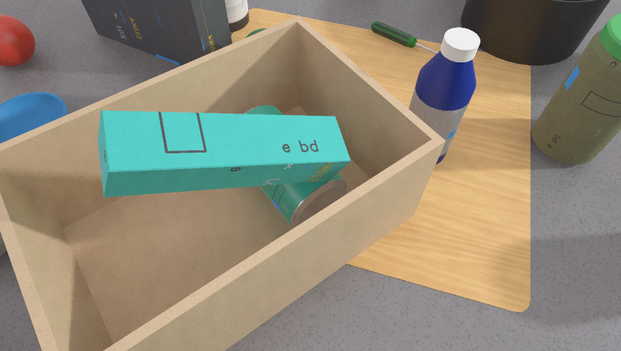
[request] Q: distance between the bottle near column 446, row 85 and the spot at column 149, row 314?
A. 330 mm B. 193 mm
[reply] A. 330 mm
[request] At what distance from the camera does the bottle near column 446, row 85 appear?
A. 233 mm B. 368 mm
[reply] B. 368 mm
[request] Camera distance of the screwdriver near column 397, row 35?
A. 1097 mm B. 569 mm
[reply] B. 569 mm
[request] The box near column 214, row 151 or the bowl near column 26, row 114: which one is farther away from the camera?
A. the box B. the bowl
[reply] B. the bowl
